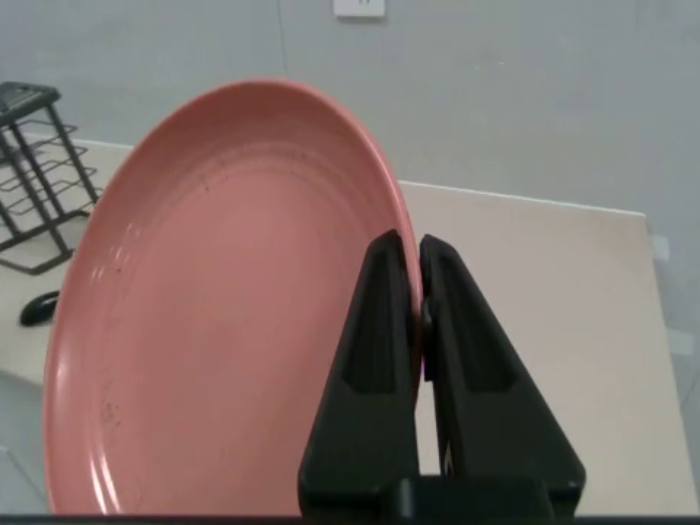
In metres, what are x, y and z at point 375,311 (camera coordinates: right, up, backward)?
(0.005, -0.010, -0.095)

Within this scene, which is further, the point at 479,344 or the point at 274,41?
the point at 274,41

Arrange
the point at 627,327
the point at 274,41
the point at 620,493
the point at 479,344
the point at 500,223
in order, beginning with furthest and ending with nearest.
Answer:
the point at 274,41 > the point at 500,223 > the point at 627,327 > the point at 620,493 > the point at 479,344

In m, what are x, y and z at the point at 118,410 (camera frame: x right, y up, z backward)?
(-0.083, -0.053, -0.176)

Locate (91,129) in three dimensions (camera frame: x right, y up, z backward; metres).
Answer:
(-0.636, 0.329, -1.204)

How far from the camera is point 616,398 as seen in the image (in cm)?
37.8

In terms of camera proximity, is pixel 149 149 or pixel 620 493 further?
pixel 620 493

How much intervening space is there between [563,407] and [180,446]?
12.60 inches

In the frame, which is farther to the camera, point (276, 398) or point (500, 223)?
point (500, 223)

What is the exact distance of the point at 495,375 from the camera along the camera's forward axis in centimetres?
8.2

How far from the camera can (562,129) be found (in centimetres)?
71.3

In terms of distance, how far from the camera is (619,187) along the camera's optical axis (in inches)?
28.19

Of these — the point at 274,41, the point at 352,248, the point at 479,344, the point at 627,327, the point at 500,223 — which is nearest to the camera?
the point at 479,344

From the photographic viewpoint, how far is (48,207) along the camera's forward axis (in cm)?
78.6

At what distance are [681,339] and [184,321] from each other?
2.971 ft

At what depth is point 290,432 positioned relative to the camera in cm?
14.3

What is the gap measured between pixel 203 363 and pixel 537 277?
1.437 ft

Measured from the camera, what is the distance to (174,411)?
16.9 centimetres

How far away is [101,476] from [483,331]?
150 millimetres

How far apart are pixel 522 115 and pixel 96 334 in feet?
2.322

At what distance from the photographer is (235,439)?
153mm

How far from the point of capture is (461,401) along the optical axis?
7.6 cm

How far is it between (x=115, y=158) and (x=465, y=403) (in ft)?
3.362
